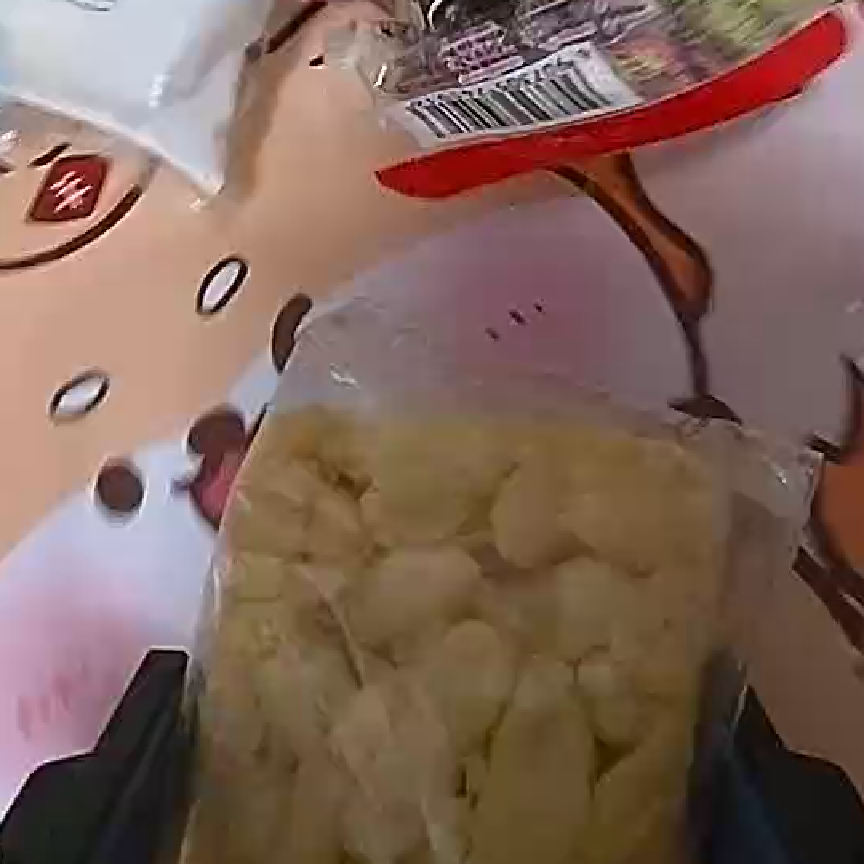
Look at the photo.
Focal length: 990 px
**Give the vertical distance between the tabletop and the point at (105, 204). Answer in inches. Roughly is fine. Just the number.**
0

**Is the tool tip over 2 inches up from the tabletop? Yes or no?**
No.

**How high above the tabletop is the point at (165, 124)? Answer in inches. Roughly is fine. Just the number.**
1

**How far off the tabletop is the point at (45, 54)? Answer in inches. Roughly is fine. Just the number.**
1

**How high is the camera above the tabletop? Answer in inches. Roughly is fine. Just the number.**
6

